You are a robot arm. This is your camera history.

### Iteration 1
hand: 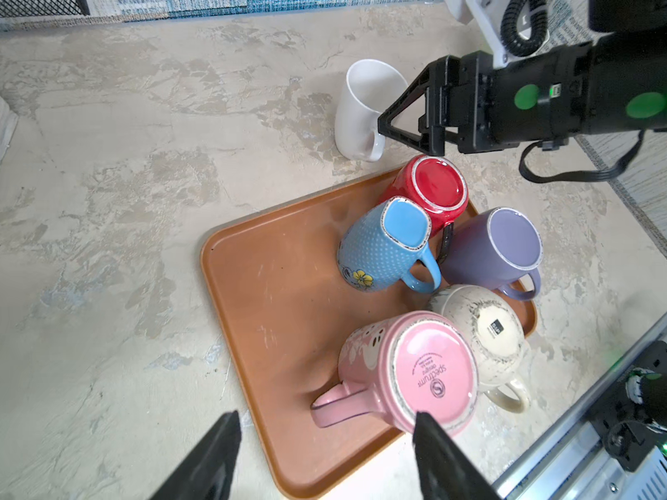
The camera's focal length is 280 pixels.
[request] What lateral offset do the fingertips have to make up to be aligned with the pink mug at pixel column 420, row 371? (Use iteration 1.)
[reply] Right 7.2 cm.

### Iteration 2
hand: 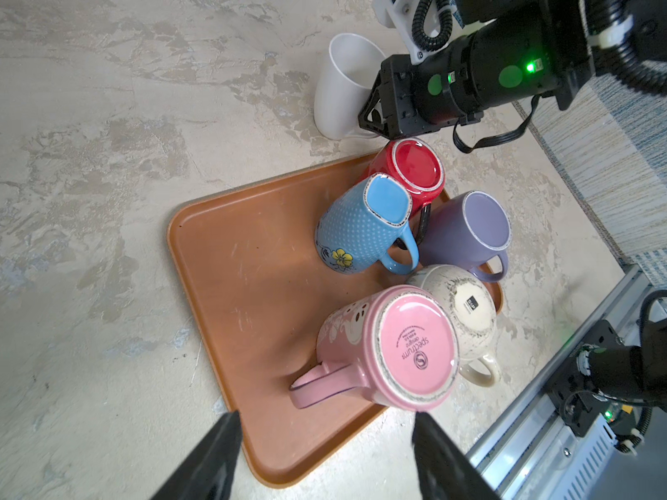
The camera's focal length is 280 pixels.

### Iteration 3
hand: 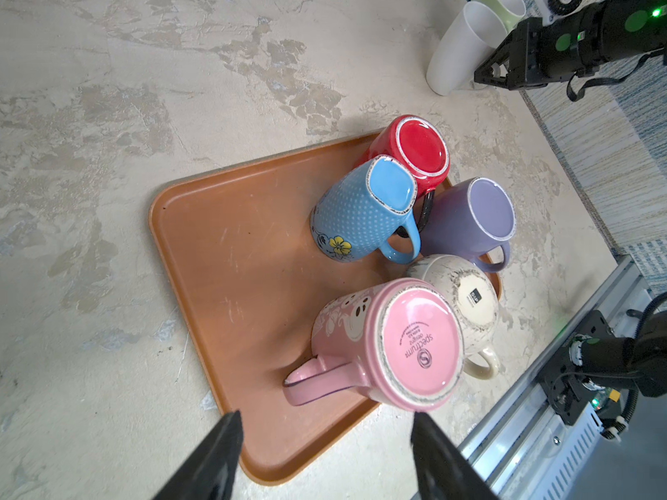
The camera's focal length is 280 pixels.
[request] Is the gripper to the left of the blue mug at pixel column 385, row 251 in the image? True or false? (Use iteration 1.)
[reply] True.
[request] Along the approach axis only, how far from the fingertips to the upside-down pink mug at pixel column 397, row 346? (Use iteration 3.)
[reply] ~8.0 cm.
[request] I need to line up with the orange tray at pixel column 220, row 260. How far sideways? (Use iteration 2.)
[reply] Left 11.0 cm.
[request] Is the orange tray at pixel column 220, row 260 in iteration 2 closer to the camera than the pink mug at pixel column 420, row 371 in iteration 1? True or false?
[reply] False.
